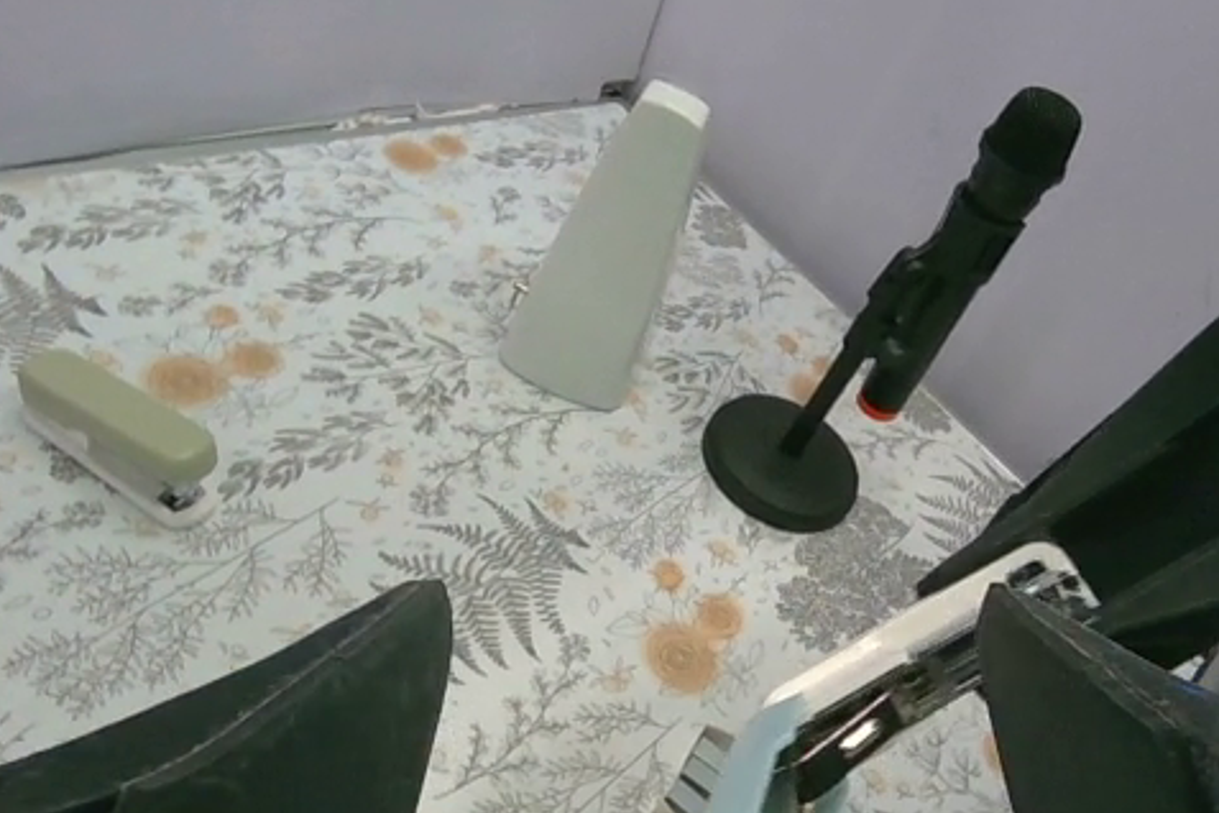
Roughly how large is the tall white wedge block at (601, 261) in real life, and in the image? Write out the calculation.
Physical span ~ 20.7 cm
Opposite edges: (555, 395), (664, 84)
Span in the image = sqrt((664 - 555)**2 + (395 - 84)**2) = 330 px
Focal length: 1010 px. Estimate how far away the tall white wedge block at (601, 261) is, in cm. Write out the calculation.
Depth = focal length * physical span / span in the image = 1010 * 20.7 / 330 = 63.4 cm
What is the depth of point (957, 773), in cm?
59.3
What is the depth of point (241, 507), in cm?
51.3
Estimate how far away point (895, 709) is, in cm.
26.2
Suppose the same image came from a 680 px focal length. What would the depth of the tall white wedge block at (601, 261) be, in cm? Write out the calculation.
Depth = focal length * physical span / span in the image = 680 * 20.7 / 330 = 42.7 cm
